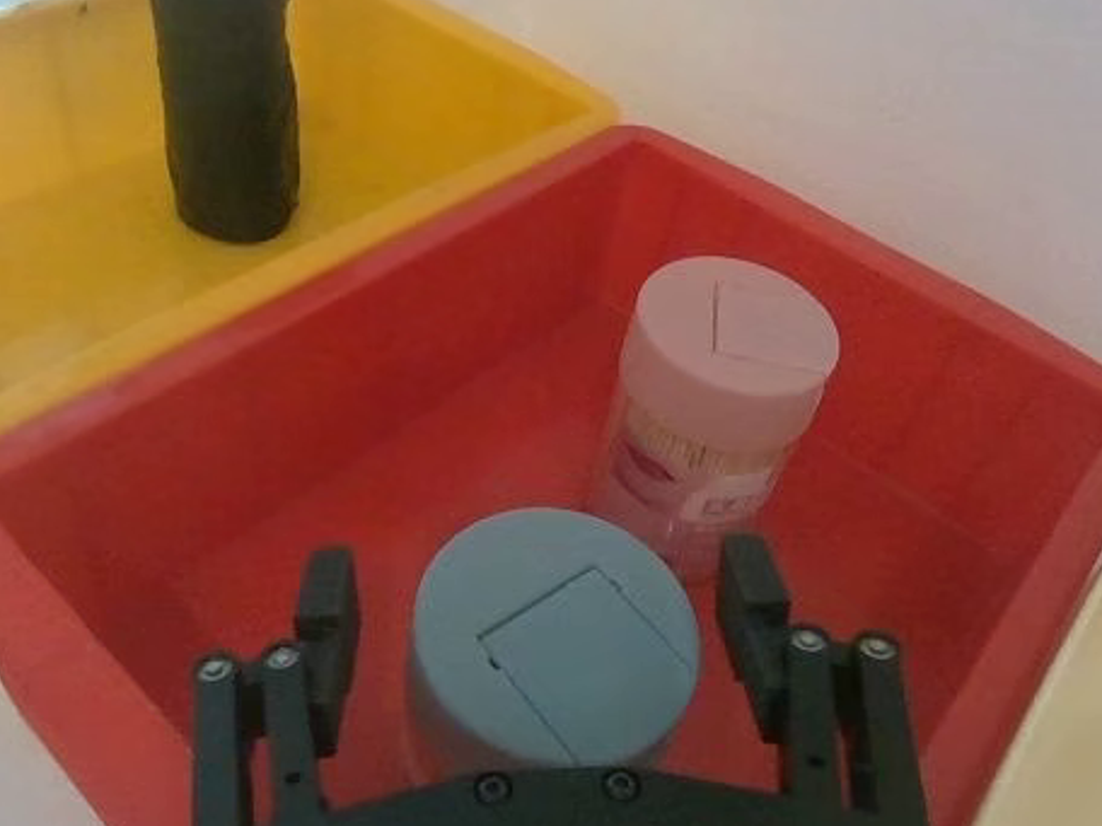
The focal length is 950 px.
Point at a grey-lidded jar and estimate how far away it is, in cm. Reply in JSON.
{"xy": [554, 643], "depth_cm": 15.7}
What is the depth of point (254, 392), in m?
0.232
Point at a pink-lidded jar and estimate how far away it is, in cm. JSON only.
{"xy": [716, 382], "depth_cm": 21.0}
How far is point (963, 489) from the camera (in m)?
0.288
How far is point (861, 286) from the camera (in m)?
0.284
